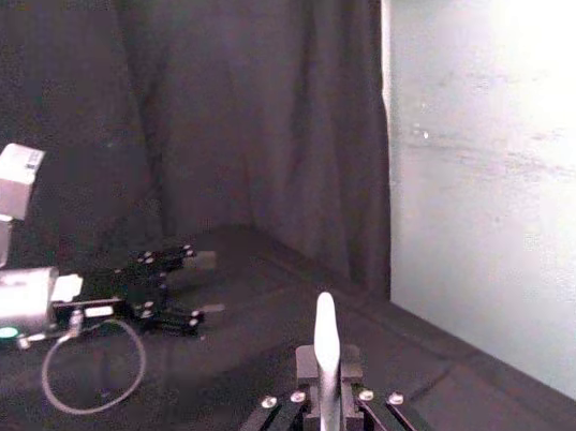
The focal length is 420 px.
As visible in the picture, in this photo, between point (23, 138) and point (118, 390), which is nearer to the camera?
point (118, 390)

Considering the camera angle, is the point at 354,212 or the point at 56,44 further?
the point at 354,212

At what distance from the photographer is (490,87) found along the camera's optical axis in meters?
0.689

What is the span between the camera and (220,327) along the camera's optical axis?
554 millimetres

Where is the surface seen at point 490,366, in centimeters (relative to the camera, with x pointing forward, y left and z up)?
(43.6, -21.1, -15.7)

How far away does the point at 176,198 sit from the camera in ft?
2.865

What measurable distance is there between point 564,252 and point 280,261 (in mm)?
457

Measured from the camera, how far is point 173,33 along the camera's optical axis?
763mm

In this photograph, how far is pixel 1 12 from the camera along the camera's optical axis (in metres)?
0.652

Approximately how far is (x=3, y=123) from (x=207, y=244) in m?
0.401

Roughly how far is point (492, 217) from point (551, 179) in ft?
0.410

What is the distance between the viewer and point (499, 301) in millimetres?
771

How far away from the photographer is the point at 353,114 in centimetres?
87.5

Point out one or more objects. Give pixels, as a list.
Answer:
- spoon handle (324, 345)

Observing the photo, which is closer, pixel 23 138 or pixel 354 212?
pixel 23 138

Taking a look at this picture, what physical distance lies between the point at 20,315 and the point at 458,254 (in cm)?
72.7

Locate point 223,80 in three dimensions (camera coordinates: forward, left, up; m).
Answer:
(0.822, 0.126, 0.264)

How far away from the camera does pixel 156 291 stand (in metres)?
0.406
